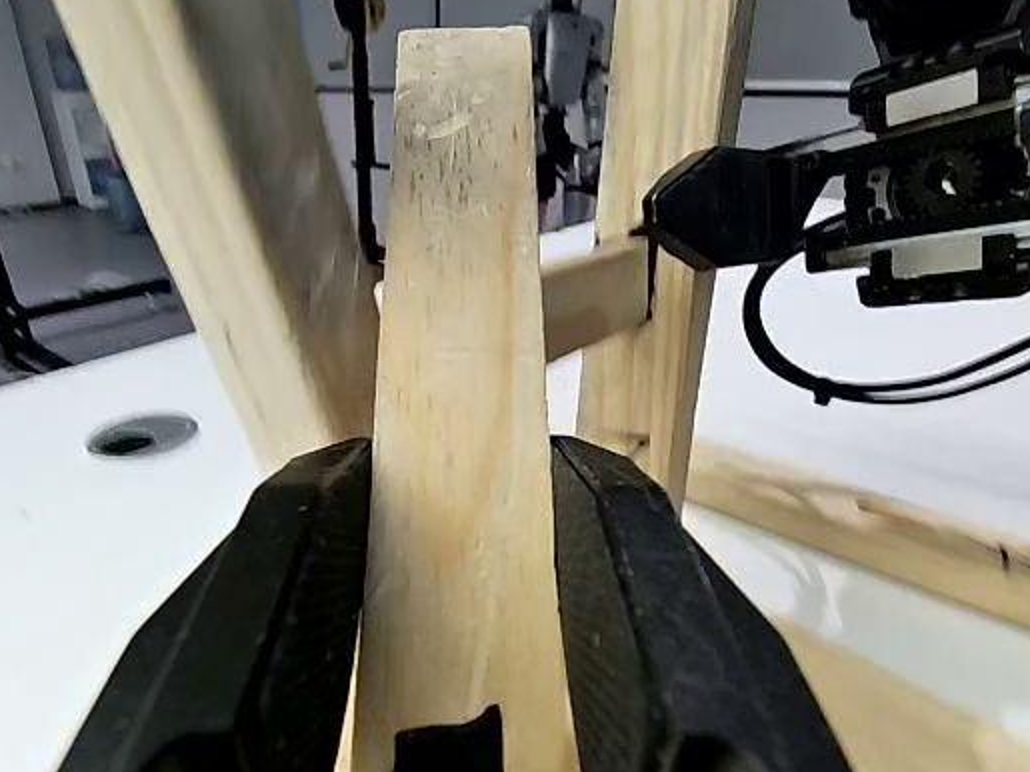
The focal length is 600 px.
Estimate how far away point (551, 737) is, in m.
0.08
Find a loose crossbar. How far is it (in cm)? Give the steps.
Position in the image: (465, 339)
Opposite edges: (375, 434), (547, 434)
Size in the image = 547 - 375 = 172 px
Actual size ≈ 2.7 cm
Depth = focal length × actual size / size in the image = 600 × 2.7 / 172 = 9.4 cm
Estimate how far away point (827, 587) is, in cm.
26.3
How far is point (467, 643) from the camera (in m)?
0.08
